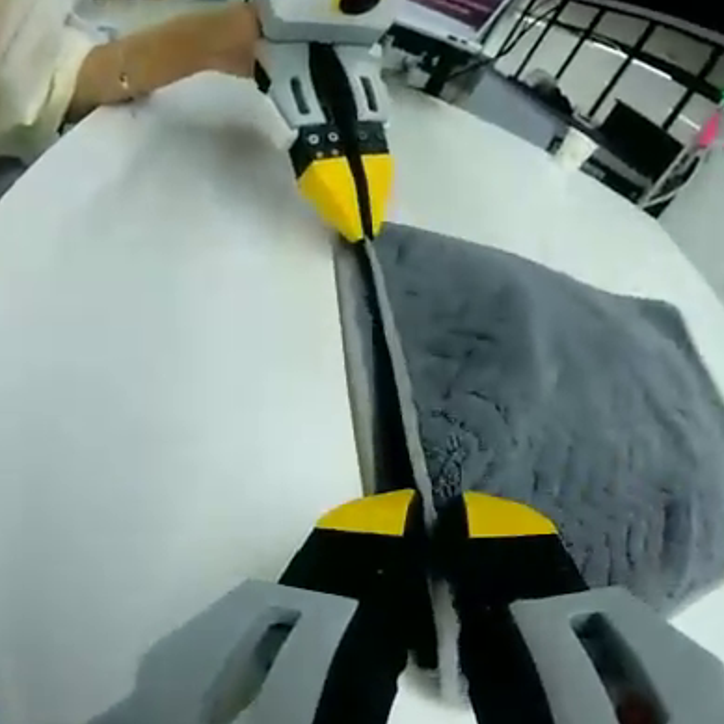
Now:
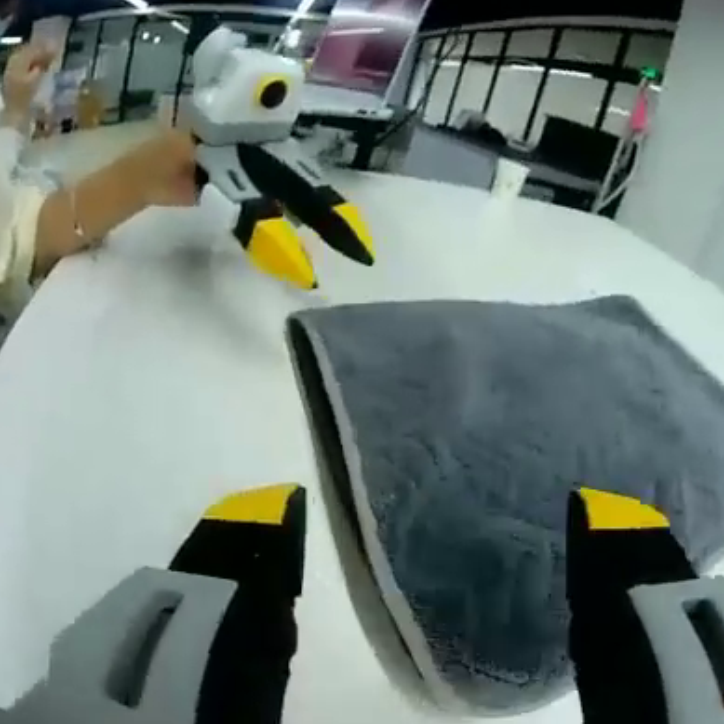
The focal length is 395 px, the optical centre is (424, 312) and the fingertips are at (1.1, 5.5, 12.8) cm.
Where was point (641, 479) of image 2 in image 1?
[658, 498]
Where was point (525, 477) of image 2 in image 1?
[564, 462]
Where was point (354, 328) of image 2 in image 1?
[418, 252]
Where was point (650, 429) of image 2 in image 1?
[672, 448]
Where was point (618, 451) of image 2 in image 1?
[644, 463]
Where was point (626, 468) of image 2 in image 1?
[647, 482]
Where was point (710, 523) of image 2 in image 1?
[703, 560]
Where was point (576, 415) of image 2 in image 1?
[613, 414]
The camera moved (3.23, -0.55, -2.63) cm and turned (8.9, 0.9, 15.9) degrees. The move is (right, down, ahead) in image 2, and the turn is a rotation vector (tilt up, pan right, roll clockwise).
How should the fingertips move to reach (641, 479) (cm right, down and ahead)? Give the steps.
Same point in image 1: (658, 498)
Lens distortion: too large to triangulate
Depth by eye ≈ 19.2 cm
Right of the camera ≈ 12.7 cm
Down from the camera ≈ 9.8 cm
From the fingertips = (right, down, depth) - fingertips = (12.7, 9.8, 19.2) - (1.1, 5.5, 12.8) = (11.6, 4.3, 6.4) cm
Between the fingers? no
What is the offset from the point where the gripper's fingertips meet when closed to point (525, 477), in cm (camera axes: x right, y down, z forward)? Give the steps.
Same point in image 1: (564, 462)
Lens distortion: too large to triangulate
Depth by eye ≈ 18.3 cm
Right of the camera ≈ 5.1 cm
Down from the camera ≈ 8.4 cm
From the fingertips = (right, down, depth) - fingertips = (5.1, 8.4, 18.3) - (1.1, 5.5, 12.8) = (4.0, 2.9, 5.5) cm
Between the fingers? no
